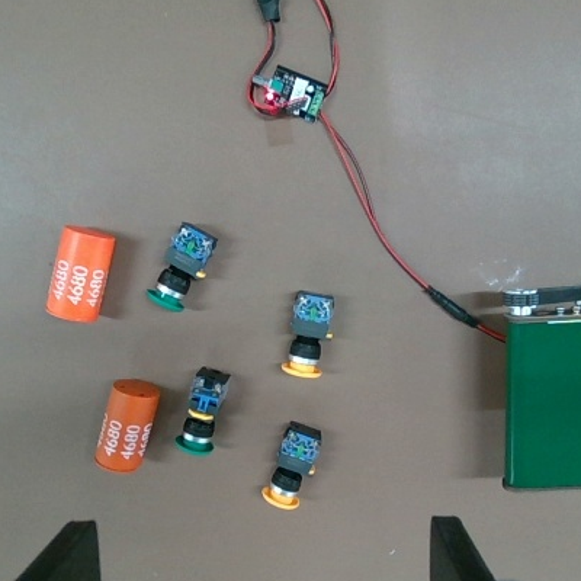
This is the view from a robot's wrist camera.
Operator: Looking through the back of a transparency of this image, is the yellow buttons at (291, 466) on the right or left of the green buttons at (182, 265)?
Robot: left
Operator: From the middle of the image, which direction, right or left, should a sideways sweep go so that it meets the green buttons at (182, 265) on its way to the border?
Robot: left
